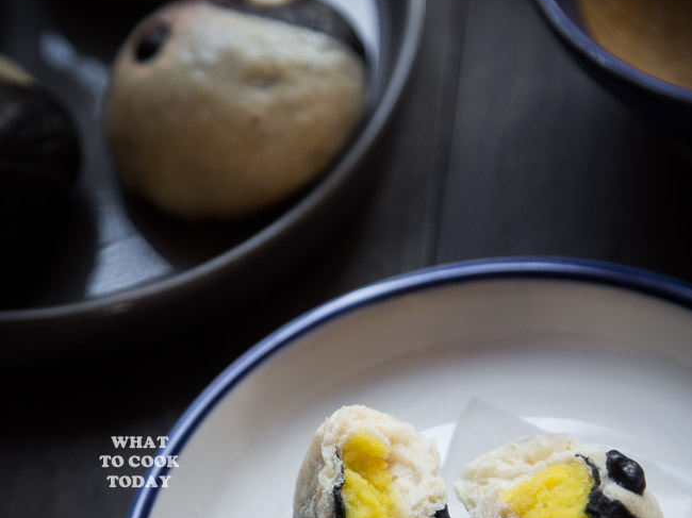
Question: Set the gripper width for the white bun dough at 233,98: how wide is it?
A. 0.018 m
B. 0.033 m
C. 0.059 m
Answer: C

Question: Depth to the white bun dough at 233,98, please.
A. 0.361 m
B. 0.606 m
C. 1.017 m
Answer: A

